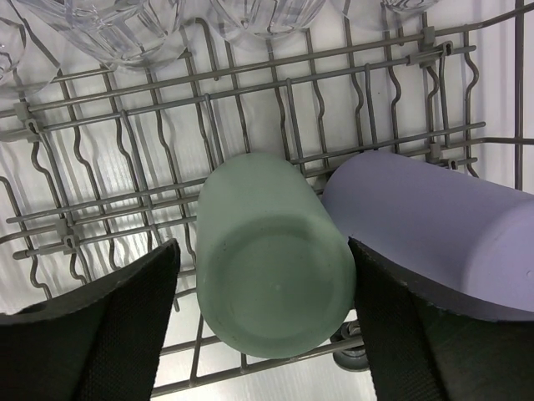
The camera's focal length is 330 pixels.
Is a leftward move in the image the correct choice for getting from the upended lilac cup to the green tumbler?
Answer:
yes
Sliding the camera sideways to get the upended lilac cup out of the shot quickest, which way should it move, right or left?
Answer:
left
If I push the dish rack at (51, 230) from its left side, will it move toward the centre or away from the centre of the photo?
Answer:
toward the centre
